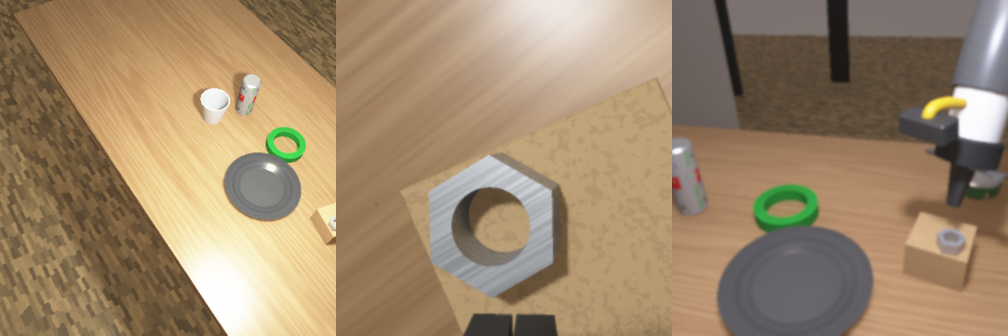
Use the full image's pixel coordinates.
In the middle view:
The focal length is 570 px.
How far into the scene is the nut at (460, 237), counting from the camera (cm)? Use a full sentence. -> Along the camera's viewing axis, the nut at (460, 237) is 15.6 cm out.
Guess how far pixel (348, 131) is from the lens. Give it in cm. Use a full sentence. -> Looking through the camera, pixel (348, 131) is about 23.5 cm away.
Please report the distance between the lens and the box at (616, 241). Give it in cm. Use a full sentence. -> In this image, the depth of the box at (616, 241) is roughly 15.8 cm.
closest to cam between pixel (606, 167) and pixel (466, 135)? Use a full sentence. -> In the depth comparison of pixel (606, 167) and pixel (466, 135), the closer one is pixel (606, 167).
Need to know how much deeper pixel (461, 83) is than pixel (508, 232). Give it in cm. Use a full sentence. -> The depth of pixel (461, 83) exceeds that of pixel (508, 232) by 6.0 cm.
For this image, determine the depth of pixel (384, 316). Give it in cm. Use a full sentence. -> The z-distance from the camera to pixel (384, 316) is 23.8 cm.
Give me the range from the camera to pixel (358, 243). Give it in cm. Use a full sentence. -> Pixel (358, 243) has a depth from the camera of 23.8 cm.
